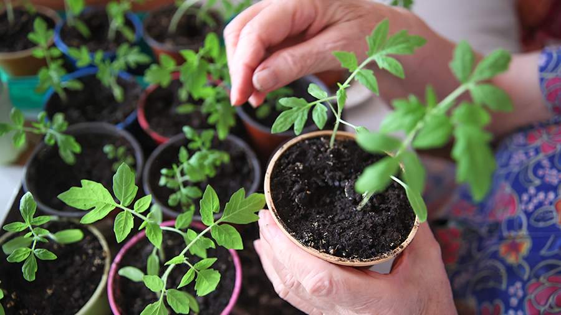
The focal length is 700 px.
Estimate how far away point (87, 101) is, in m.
0.639
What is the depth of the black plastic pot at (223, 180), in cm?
54.9
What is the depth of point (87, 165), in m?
0.560
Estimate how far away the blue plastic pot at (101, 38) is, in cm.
67.4
